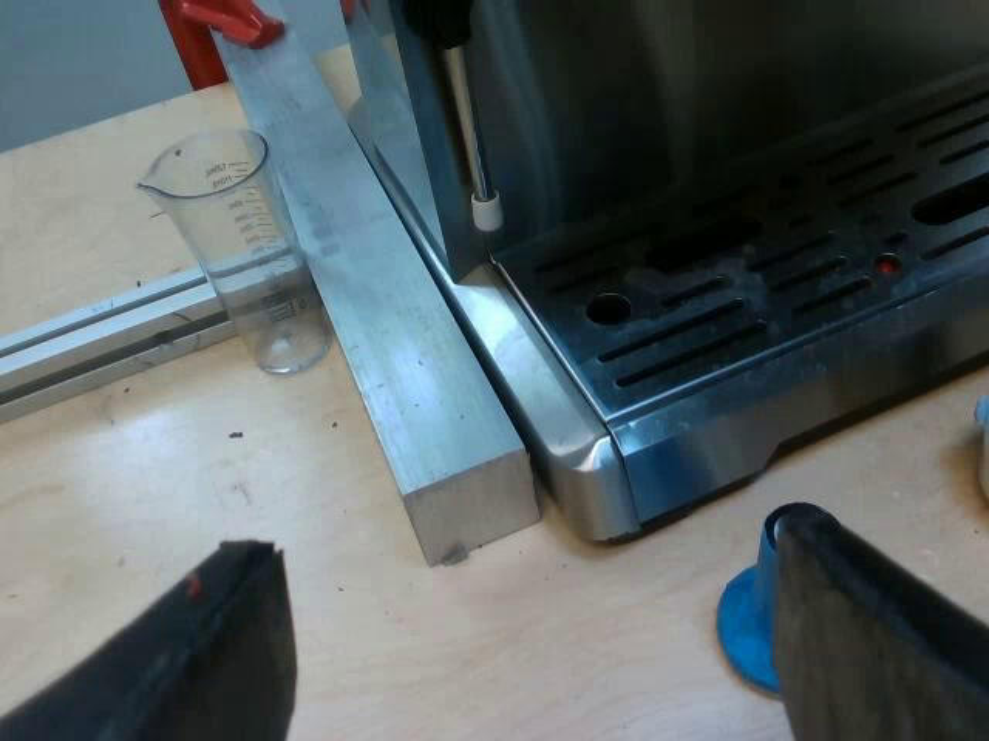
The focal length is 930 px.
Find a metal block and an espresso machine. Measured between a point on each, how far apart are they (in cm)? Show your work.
Metal block: at (388, 355), depth ≈ 40.4 cm
Espresso machine: at (696, 91), depth ≈ 41.6 cm
Difference in the image plane ≈ 17.8 cm
Depth difference = 41.6 − 40.4 = 1.2 cm
Straight-line distance = √(difference in the image plane² + depth difference²) = √(17.8² + 1.2²) = 17.8 cm
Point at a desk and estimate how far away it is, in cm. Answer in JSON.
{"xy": [155, 463], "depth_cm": 45.3}
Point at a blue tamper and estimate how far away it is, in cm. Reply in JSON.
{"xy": [745, 610], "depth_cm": 34.0}
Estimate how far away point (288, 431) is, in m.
0.455
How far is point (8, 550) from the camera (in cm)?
43.0
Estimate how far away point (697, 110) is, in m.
0.423
